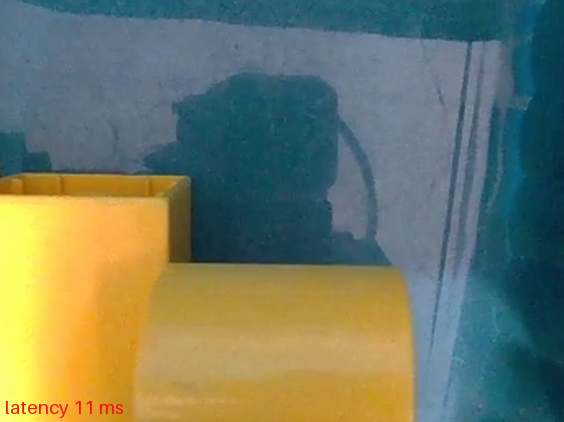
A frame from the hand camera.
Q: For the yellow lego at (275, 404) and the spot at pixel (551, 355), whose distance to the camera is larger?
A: spot at pixel (551, 355)
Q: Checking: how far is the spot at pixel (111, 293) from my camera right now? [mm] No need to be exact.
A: 92
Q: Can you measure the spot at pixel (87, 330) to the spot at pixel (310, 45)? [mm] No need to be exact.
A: 65
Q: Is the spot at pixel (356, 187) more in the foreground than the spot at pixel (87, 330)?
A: no
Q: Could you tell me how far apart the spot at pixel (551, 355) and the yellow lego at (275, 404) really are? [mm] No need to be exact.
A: 65
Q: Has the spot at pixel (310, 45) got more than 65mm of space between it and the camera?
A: yes
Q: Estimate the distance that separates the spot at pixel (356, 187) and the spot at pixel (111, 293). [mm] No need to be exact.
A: 52
